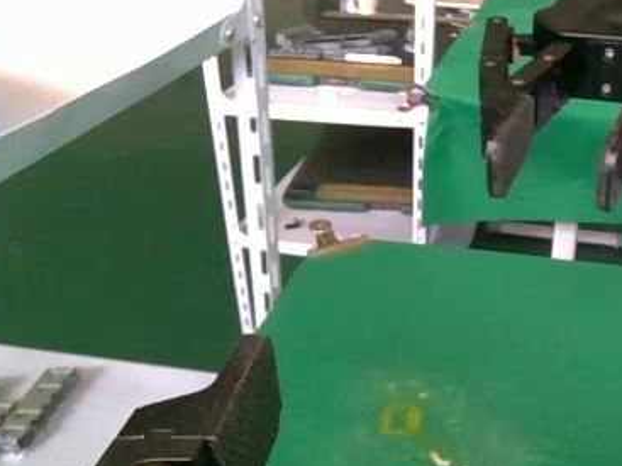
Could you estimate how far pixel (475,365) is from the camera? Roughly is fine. approximately 637 mm
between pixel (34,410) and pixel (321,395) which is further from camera pixel (34,410)
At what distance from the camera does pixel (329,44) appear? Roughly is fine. approximately 1953 mm
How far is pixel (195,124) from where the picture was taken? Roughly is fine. approximately 3577 mm
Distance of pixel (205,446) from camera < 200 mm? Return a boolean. true
